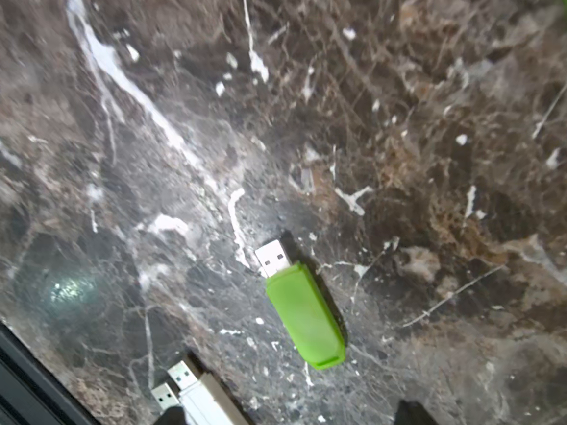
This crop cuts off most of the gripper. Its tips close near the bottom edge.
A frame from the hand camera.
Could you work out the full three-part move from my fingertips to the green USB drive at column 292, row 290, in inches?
0.1 inches to the left, then 0.4 inches up, then 1.9 inches forward
